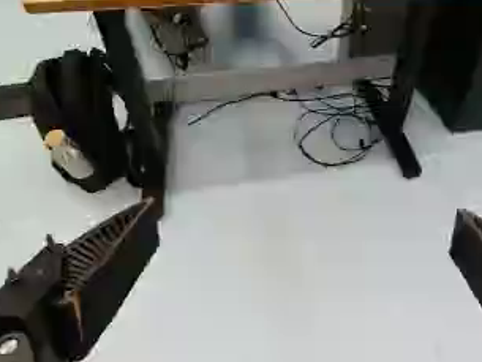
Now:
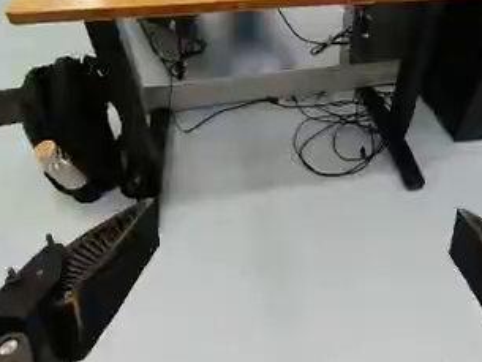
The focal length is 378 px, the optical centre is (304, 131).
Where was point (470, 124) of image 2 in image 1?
[465, 115]
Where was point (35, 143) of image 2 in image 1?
[44, 132]
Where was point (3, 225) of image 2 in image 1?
[15, 211]
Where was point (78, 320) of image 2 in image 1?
on the gripper
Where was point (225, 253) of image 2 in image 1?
[228, 239]
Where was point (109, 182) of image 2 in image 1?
[116, 172]
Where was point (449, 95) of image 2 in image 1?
[445, 88]
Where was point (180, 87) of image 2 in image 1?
[184, 80]
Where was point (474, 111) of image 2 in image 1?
[470, 103]
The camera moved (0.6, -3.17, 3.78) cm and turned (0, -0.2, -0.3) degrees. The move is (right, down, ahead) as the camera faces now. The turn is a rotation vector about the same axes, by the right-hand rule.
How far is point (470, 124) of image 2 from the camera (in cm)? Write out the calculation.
Same point in image 1: (465, 115)
Lens distortion: small
With the camera's turn undone = (465, 115) rotated by (0, 0.2, 0.3) degrees = (467, 116)
Shift in y = 116 - 124 = -8 px, too small to triangulate
Depth: about 137.8 cm
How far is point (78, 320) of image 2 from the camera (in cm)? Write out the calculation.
Same point in image 1: it moves with the camera, so can't triangulate
Depth: about 11.8 cm
